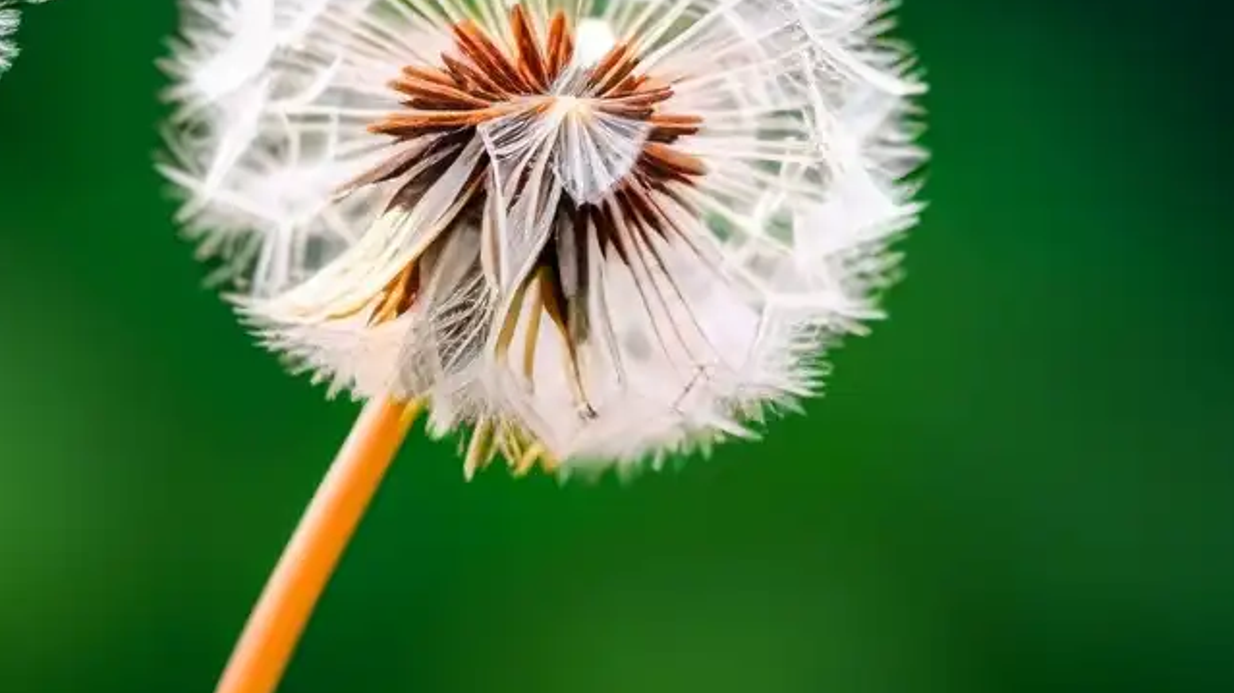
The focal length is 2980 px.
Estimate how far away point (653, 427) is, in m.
0.169
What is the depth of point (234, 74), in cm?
18.2
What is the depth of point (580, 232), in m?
0.168
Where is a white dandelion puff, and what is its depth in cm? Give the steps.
Location: (549, 128)
Endpoints: (186, 27), (904, 222)
Apparent size = √((904 − 186)² + (222 − 27)²) = 744 px
Physical size ≈ 4.4 cm
Depth = focal length × physical size / apparent size = 2980 × 4.4 / 744 = 17.6 cm
